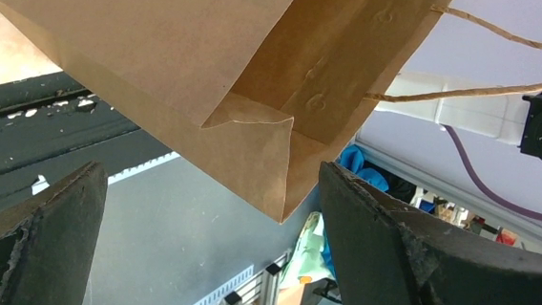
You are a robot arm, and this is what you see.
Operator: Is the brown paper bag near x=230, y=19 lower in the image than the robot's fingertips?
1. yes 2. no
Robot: 2. no
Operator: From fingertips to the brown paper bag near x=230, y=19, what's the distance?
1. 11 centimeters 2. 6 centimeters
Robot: 2. 6 centimeters
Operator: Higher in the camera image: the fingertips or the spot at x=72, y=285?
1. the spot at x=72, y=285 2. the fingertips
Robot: 2. the fingertips
